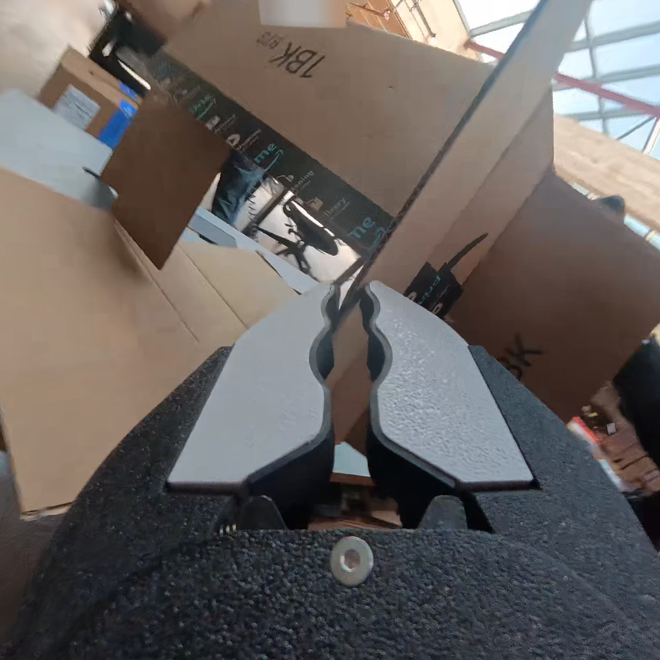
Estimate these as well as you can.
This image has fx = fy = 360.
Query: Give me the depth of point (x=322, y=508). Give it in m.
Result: Roughly 0.773 meters from the viewpoint.
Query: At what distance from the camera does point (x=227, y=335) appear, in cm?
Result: It's roughly 61.3 centimeters from the lens.
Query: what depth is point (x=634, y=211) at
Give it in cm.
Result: The camera is 363.5 centimeters from point (x=634, y=211).
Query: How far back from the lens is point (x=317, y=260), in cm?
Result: Looks like 429.2 centimeters.
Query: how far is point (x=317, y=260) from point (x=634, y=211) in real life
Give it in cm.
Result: Straight line: 351.7 centimeters.
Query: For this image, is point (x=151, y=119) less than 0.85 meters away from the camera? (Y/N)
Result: Y
